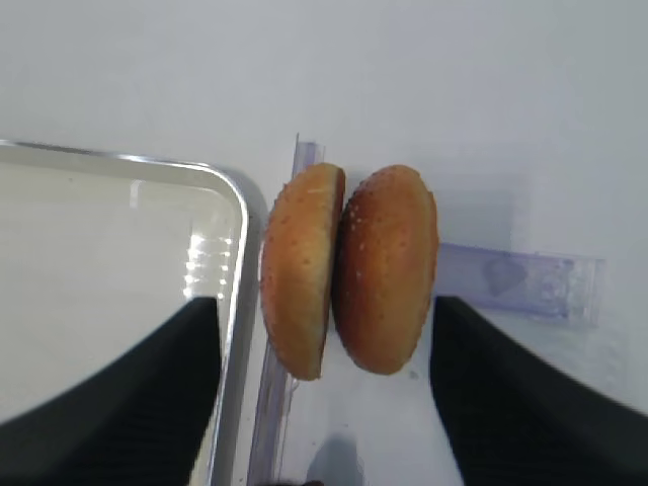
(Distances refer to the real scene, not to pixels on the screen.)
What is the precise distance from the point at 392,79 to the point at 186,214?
0.142m

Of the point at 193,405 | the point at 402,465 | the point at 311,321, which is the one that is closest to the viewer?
the point at 193,405

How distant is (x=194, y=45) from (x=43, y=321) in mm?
181

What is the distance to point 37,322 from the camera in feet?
0.933

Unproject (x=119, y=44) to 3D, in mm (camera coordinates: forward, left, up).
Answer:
(290, 120, 106)

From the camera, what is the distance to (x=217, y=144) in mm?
287

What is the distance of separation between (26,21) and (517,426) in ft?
1.094

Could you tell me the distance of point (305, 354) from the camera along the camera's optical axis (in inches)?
7.26

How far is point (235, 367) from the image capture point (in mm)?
282

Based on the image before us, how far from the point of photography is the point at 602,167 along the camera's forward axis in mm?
284

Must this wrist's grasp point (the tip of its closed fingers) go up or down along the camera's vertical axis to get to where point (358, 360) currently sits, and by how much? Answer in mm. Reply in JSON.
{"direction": "down", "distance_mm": 31}

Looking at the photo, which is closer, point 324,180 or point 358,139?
point 324,180

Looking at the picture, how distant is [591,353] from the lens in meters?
0.282

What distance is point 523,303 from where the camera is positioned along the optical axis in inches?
11.11

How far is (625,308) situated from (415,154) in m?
0.147

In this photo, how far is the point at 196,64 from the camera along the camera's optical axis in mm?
288

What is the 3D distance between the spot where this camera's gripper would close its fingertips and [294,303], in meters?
0.055

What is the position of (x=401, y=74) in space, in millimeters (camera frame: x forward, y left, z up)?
(286, -43, 88)

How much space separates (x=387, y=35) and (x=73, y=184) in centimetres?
20.1

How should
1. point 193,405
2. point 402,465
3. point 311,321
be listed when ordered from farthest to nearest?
point 402,465, point 311,321, point 193,405

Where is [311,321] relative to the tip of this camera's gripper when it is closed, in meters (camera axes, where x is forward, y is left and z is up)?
(0.055, 0.005, -0.009)

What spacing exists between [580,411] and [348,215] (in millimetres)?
154

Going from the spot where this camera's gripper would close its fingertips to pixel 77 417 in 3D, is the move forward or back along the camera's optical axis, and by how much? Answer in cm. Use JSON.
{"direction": "back", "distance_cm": 5.4}

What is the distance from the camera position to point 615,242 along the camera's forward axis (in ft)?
0.928

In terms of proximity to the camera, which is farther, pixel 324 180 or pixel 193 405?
pixel 324 180

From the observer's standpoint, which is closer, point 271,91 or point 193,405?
point 193,405

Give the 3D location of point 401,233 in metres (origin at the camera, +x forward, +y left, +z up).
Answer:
(0.190, -0.029, -0.002)
